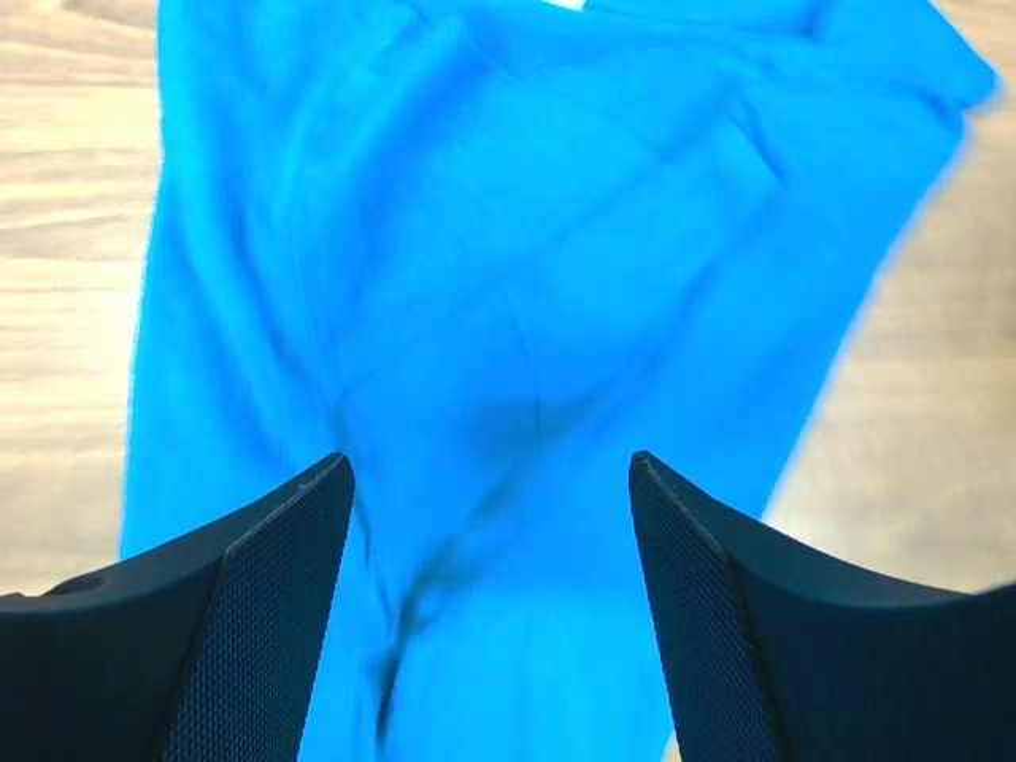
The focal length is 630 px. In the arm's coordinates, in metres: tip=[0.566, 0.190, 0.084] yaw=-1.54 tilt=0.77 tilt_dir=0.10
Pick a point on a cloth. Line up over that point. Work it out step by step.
Cloth: pixel (484, 250)
Going straight down, the gripper lands at: (506, 424)
Error right in the image ≈ -0.006 m
Error up in the image ≈ 0.057 m
Image right, in the arm's axes = (cos(yaw), sin(yaw)) = (cos(-1.54), sin(-1.54)) = (0.031, -1.000)
Image up, in the arm's axes = (-sin(yaw), cos(yaw)) = (1.000, 0.031)
Move = error right × image right + error up × image up = -0.006 × (0.031, -1.000) + 0.057 × (1.000, 0.031) = (0.057, 0.008) m
Goal = tip + move = (0.566, 0.190) + (0.057, 0.008) = (0.623, 0.198) m
Distance to move = √(0.057² + 0.008²) = 0.058 m
Already lined up (within 0.02 m)? 0.058 ≥ 0.02, so no
